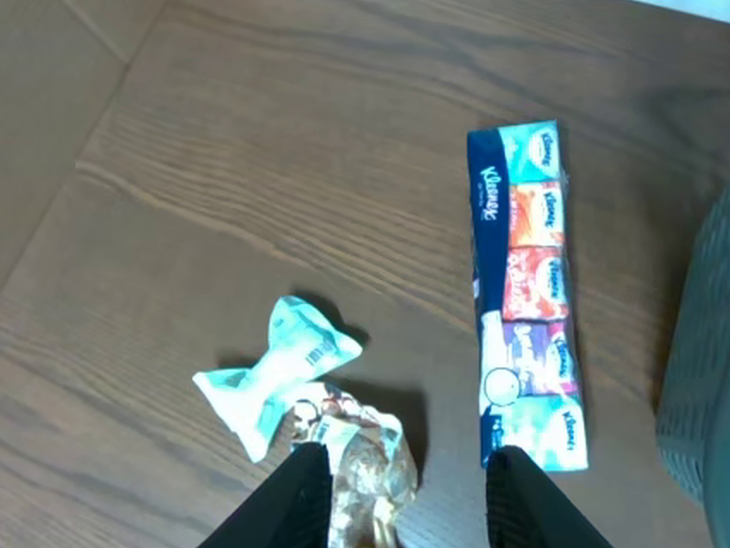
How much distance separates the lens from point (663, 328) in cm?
43.1

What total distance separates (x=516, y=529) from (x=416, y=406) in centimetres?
39.9

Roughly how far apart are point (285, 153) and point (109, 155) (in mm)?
194

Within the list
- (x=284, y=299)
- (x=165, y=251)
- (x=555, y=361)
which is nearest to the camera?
(x=555, y=361)

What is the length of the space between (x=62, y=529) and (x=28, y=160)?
0.342 m

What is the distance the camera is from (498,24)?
1.758ft

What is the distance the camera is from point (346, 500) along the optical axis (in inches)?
16.39

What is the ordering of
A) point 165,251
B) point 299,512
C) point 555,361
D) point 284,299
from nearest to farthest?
point 299,512 → point 555,361 → point 284,299 → point 165,251

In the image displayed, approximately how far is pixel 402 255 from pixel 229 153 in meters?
0.209

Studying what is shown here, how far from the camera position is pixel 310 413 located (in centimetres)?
47.7

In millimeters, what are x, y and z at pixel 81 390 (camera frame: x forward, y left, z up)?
(538, 262, -109)

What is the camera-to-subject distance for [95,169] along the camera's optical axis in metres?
0.599

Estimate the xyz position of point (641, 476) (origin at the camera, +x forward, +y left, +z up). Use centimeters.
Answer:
(40.9, -21.2, -15.5)

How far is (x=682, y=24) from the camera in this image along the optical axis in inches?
19.39

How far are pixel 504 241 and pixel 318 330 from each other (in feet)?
0.547

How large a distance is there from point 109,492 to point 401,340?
290 millimetres

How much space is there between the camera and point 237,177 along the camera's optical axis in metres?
0.557

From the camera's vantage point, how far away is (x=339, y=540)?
409mm

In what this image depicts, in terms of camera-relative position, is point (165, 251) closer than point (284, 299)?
No

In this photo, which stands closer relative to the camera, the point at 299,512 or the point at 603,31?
the point at 299,512

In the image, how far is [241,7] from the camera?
0.611 metres

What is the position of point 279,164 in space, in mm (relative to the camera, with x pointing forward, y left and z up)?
(551, 82, 107)

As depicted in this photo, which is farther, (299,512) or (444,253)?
(444,253)
